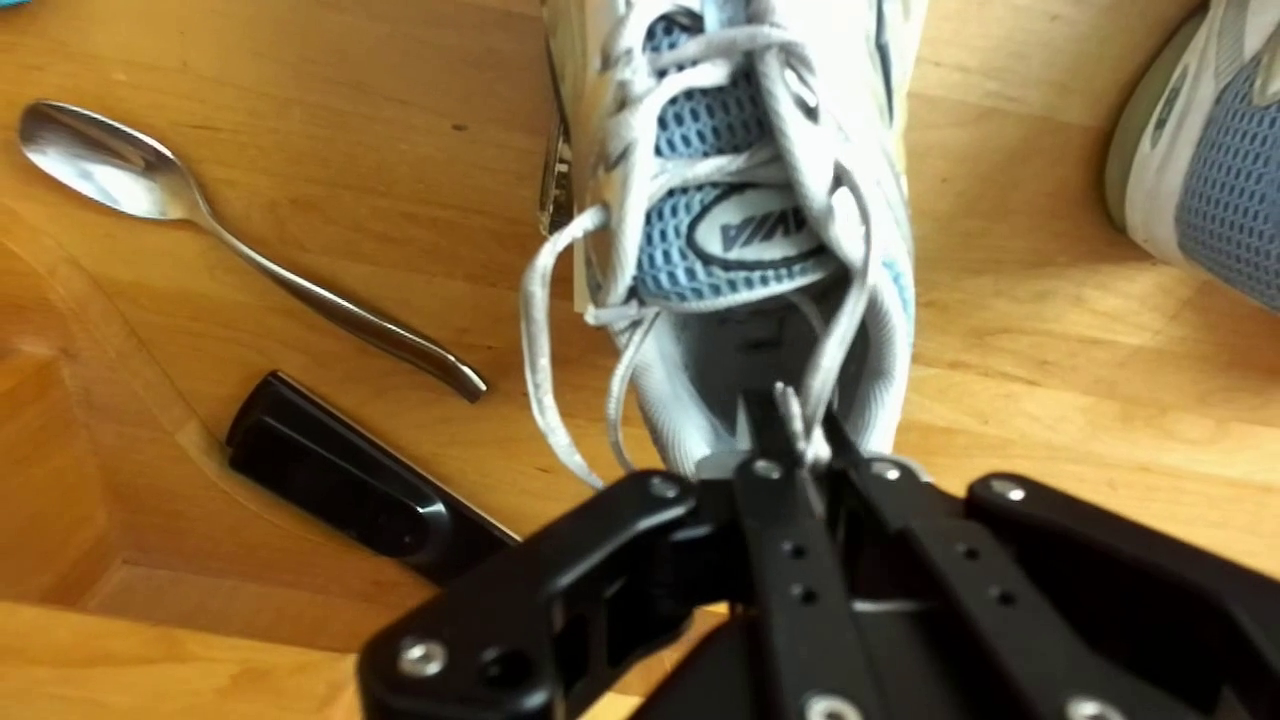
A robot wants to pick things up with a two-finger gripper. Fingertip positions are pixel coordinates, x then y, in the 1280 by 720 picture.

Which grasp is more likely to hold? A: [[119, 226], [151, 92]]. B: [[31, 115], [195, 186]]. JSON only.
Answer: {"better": "A", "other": "slips"}

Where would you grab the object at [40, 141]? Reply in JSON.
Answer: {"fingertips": [[112, 234], [165, 87]]}

